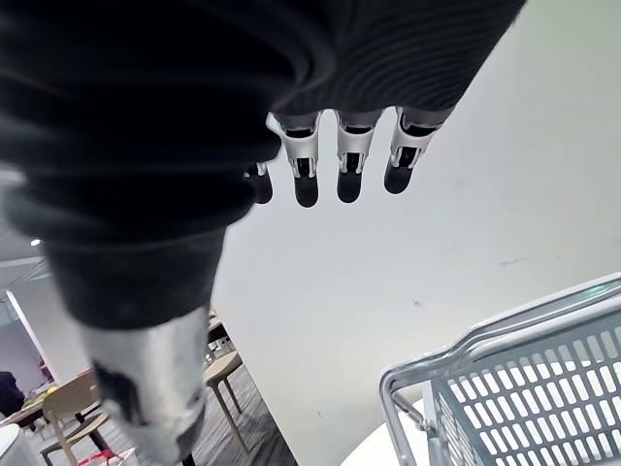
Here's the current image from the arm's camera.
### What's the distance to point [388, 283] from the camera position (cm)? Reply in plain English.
From the viewpoint of this photo, point [388, 283] is 63.1 centimeters away.

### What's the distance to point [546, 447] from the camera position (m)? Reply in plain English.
Point [546, 447] sits 0.342 meters from the camera.

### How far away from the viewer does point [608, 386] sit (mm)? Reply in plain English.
The distance from the camera to point [608, 386] is 316 millimeters.

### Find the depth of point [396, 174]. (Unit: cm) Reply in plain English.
The depth of point [396, 174] is 17.1 centimeters.

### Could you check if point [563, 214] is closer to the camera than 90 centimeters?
Yep

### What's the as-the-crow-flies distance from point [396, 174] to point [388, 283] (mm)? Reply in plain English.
Measured in 3D, the distance from point [396, 174] to point [388, 283] is 494 millimeters.

